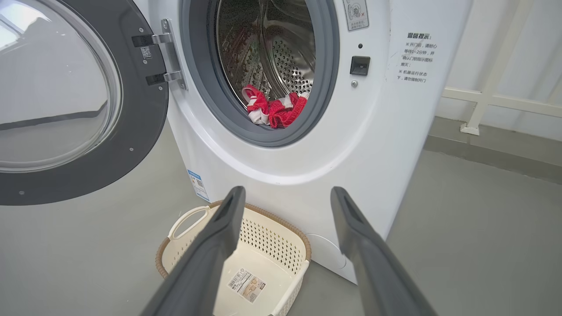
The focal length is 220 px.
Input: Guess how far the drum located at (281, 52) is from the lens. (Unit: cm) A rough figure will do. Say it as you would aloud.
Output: Seventy-three centimetres
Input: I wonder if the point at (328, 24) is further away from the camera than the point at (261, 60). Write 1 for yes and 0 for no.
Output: 0
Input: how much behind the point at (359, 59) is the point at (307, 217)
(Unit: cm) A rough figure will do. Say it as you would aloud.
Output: Nineteen centimetres
